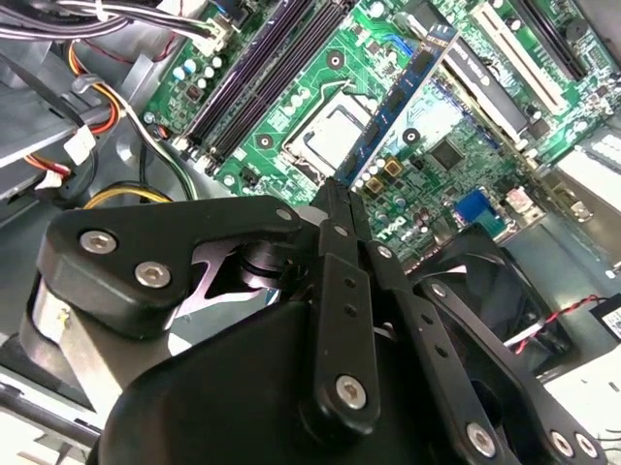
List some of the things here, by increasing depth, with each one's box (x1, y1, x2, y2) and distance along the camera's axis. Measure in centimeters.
- black computer fan: [409, 225, 572, 373]; 22.7 cm
- green motherboard: [145, 0, 620, 264]; 28.3 cm

